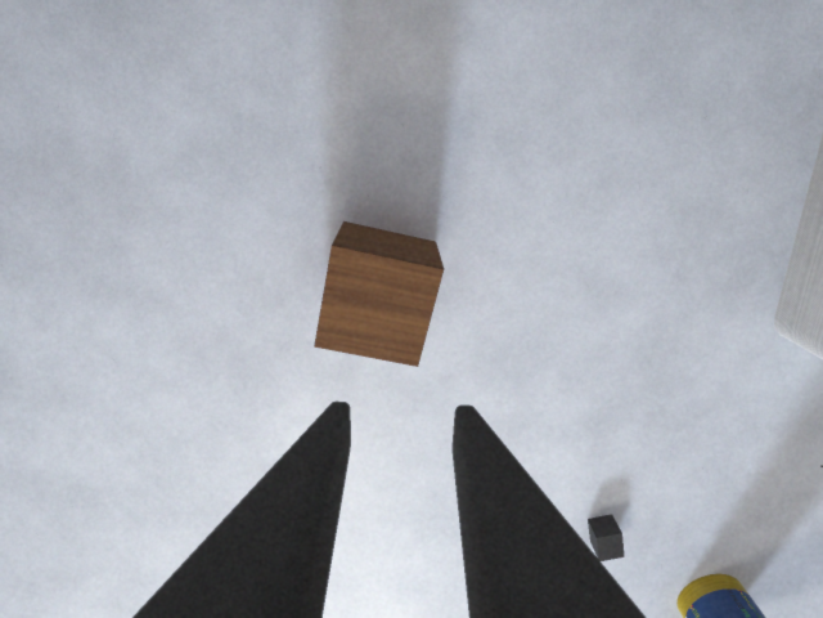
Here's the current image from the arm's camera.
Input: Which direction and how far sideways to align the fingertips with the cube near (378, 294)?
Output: Around 1.6 centimeters left.
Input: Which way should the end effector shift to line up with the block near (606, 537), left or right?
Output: From what I can see, right.
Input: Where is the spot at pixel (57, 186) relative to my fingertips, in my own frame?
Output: The fingertips need to go 21.6 centimeters left, 2.8 centimeters up and 20.8 centimeters forward.
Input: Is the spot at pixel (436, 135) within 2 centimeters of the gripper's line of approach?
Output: Nope.
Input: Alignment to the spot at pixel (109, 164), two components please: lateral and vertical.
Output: Slide 18.1 centimeters left and 4.1 centimeters up.
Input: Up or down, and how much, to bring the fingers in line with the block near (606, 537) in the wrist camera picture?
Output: About 24.9 centimeters down.
